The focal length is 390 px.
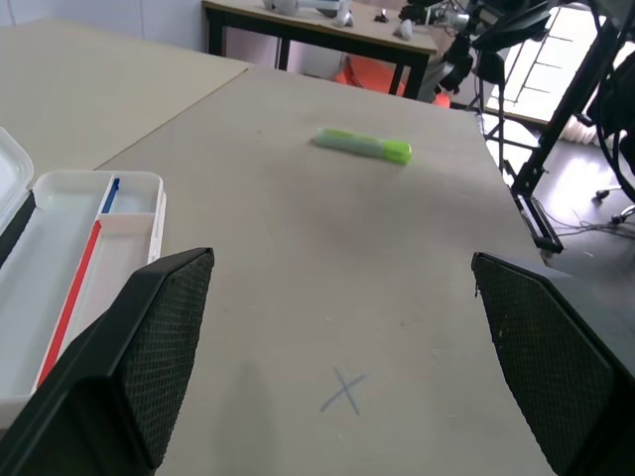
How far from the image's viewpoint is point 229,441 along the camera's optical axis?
15.7 cm

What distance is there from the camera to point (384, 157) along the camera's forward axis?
44.0 centimetres

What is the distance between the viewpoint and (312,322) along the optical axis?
0.705ft

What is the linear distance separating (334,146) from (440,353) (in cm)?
29.0

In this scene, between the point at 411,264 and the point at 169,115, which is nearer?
the point at 411,264

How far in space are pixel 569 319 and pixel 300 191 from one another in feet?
0.943

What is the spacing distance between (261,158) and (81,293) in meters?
0.223

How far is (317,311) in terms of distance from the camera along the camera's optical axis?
22.2 centimetres

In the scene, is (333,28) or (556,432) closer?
(556,432)

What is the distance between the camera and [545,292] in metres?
0.073

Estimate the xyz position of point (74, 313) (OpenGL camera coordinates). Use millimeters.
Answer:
(-124, -38, -198)

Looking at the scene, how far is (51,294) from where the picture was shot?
210 millimetres

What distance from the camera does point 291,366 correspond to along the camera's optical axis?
19.1 centimetres

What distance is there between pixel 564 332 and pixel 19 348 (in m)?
0.216

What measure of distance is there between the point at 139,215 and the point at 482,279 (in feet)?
0.748

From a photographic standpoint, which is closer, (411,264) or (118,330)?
(118,330)

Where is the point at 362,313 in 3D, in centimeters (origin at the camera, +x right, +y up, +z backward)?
(2.6, -4.3, -22.7)

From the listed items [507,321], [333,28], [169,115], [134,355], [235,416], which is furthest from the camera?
[333,28]

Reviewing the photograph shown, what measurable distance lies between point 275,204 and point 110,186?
0.398 ft

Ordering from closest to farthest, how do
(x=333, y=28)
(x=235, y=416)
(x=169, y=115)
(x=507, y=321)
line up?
(x=507, y=321) → (x=235, y=416) → (x=169, y=115) → (x=333, y=28)

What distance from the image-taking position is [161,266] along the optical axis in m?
0.080

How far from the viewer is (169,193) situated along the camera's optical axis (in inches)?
12.07

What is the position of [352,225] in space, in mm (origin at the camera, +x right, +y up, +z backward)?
(28, 11, -309)
